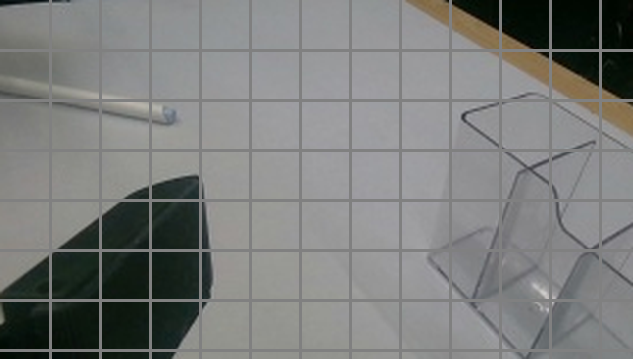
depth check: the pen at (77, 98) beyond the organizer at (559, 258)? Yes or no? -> yes
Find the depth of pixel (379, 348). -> ~25.2 cm
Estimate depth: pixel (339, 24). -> ~57.6 cm
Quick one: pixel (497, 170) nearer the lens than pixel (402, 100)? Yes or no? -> yes
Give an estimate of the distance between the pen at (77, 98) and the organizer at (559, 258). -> ~35.5 cm
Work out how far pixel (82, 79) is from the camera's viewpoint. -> ~43.6 cm
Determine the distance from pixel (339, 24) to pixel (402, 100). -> ~17.6 cm
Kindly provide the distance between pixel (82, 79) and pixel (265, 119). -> ~15.8 cm
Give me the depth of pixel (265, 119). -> ~40.9 cm
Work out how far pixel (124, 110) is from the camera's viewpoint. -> ~39.3 cm
